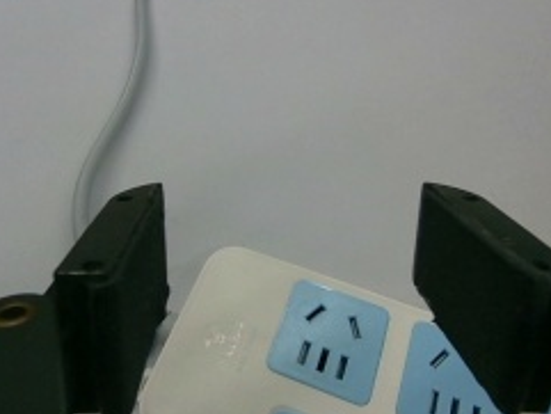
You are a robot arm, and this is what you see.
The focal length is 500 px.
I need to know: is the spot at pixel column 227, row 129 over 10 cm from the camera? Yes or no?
Yes.
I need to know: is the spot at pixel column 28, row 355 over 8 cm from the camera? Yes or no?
No.
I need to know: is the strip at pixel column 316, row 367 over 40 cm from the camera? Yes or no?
No.
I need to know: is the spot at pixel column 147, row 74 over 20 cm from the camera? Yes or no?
Yes.
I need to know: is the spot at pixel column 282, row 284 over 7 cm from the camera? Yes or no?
Yes.
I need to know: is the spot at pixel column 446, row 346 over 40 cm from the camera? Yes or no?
No.
